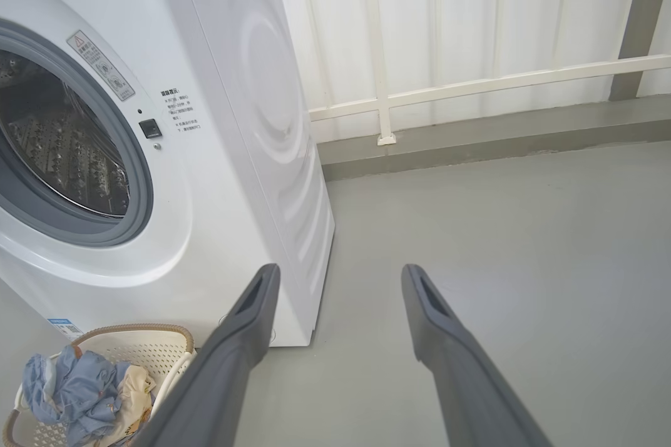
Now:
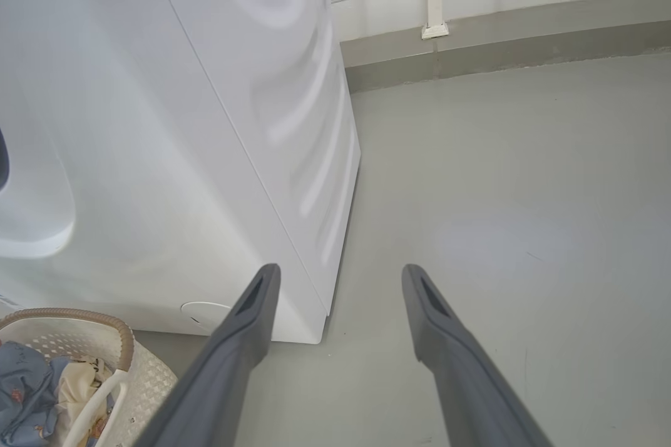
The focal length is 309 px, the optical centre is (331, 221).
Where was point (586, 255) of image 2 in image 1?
[474, 285]
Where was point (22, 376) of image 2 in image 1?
[103, 370]
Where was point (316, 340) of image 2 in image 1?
[307, 345]
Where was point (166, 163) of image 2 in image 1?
[246, 227]
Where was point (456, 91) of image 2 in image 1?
[402, 181]
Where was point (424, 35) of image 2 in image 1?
[378, 143]
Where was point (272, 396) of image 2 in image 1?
[276, 382]
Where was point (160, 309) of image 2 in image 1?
[203, 323]
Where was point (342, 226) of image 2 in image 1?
[323, 272]
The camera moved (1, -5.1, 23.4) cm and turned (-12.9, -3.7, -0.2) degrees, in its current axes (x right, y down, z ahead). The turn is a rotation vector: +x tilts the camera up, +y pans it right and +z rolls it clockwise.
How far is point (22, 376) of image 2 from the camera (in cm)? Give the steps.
Match in image 1: (103, 370)
Lens distortion: too large to triangulate
Depth by eye ≈ 33.7 cm
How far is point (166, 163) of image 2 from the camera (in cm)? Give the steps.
Match in image 1: (246, 227)
Lens distortion: small
Without the rotation = (246, 227) rotated by (12.9, 3.7, 0.2) degrees = (266, 157)
Shift in x = 266 - 166 = 100 px
Pixels from centre = 266 - 331 = -65 px
Depth = (focal length * move right - pixels from centre * move ahead) / shift = (309 * 1 - (-65) * 23.4) / 100 = (309 - (-1521)) / 100 = 1830 / 100 = 18.3 cm
